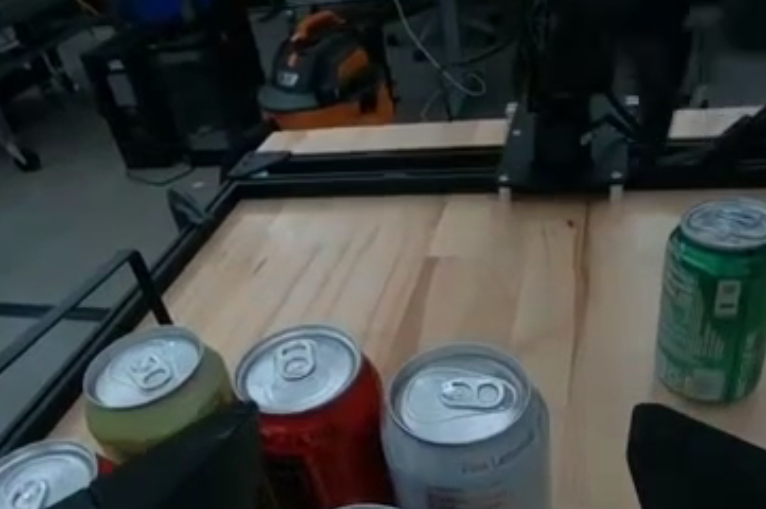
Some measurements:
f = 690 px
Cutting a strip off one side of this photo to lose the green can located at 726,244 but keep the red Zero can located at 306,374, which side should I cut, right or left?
Right
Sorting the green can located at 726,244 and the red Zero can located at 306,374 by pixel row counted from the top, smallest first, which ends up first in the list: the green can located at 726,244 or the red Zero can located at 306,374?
The green can
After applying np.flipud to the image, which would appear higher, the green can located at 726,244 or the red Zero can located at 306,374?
The red Zero can
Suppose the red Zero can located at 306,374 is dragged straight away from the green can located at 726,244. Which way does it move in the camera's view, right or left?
Left
